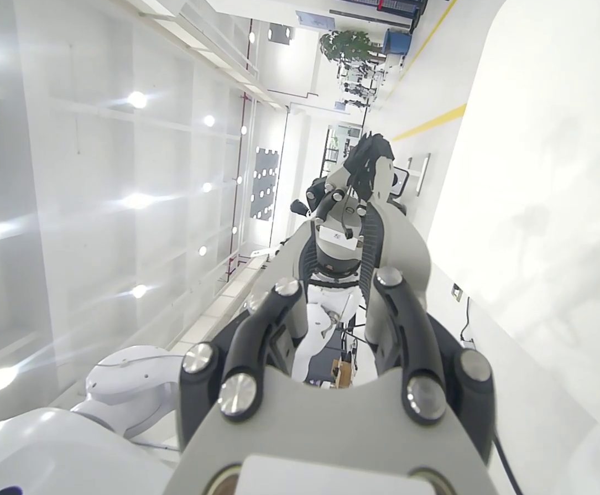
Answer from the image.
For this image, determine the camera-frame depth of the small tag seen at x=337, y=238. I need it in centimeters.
~23.5 cm.
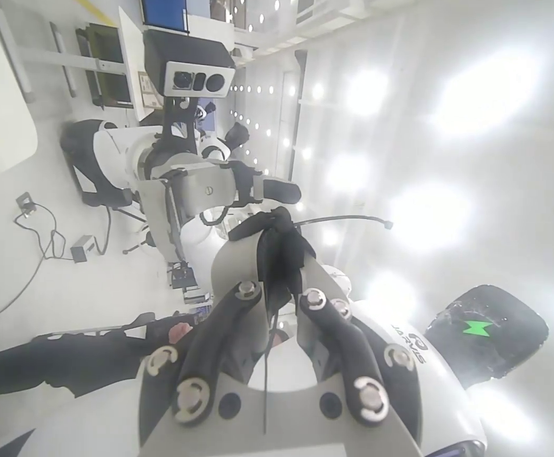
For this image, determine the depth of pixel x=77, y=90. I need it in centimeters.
~209.5 cm.
